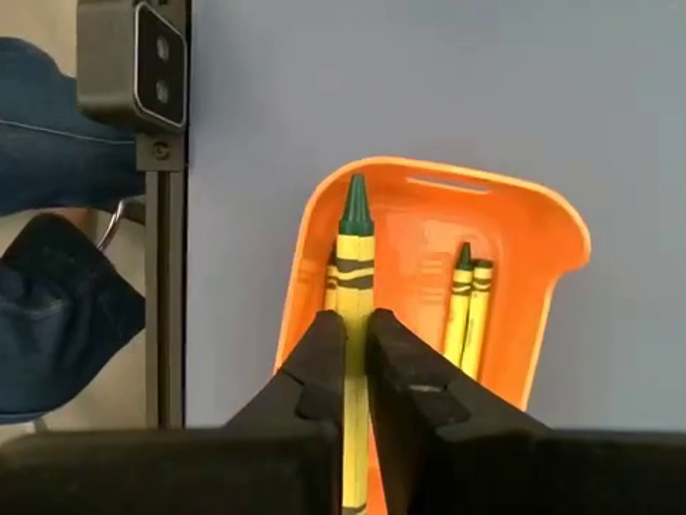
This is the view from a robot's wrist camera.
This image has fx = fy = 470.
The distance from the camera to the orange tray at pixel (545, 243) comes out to 18.5 cm.
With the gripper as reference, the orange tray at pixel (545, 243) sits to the right.
